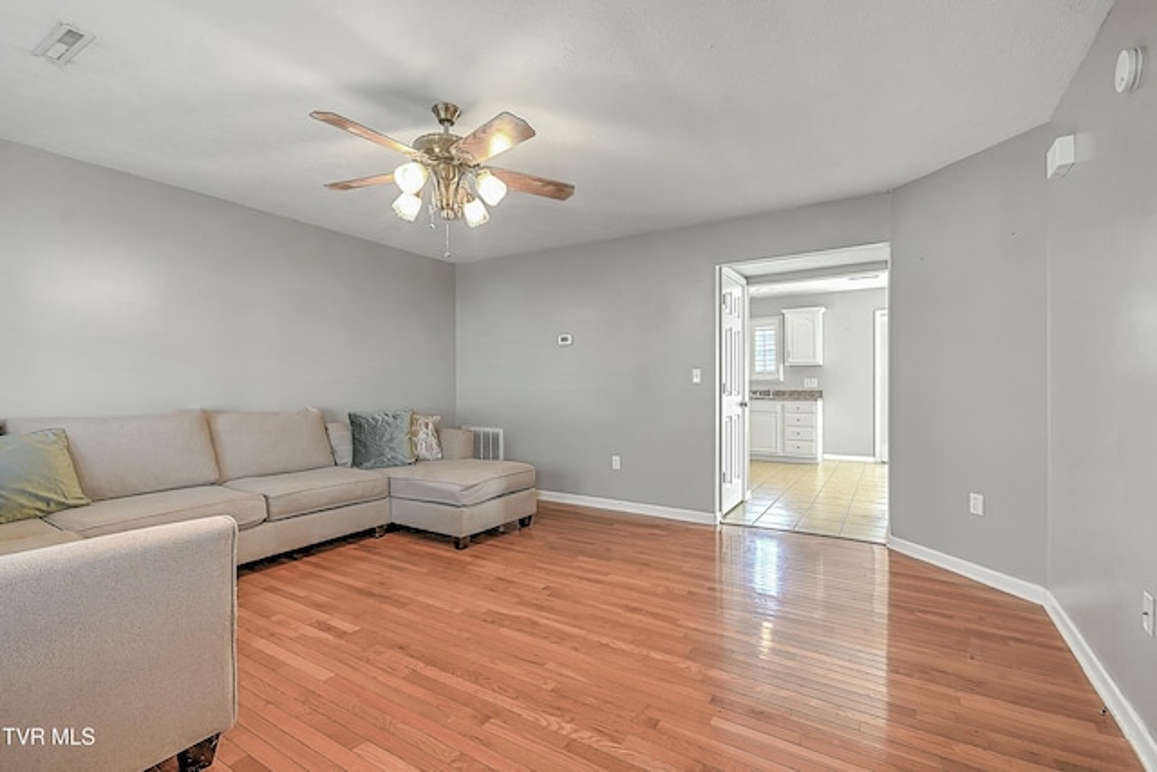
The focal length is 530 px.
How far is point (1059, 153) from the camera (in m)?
2.275
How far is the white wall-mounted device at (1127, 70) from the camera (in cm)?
168.4
